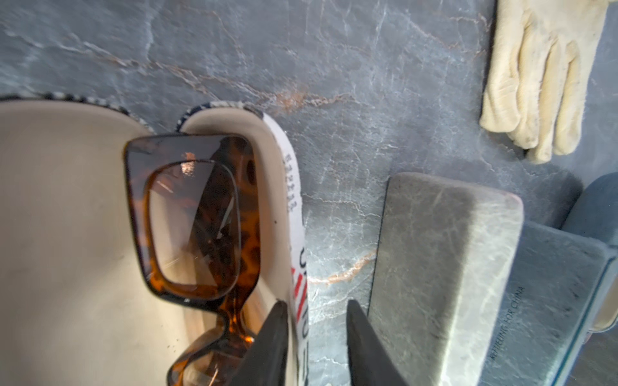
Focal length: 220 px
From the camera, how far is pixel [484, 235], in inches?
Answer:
3.5 in
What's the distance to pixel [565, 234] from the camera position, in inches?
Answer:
6.4 in
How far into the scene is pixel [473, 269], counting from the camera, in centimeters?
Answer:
9.0 cm
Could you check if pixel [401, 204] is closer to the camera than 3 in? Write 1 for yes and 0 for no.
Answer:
0
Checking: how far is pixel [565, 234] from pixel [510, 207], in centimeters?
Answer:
13.3 cm
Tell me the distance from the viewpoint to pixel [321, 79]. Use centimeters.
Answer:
11.7 cm
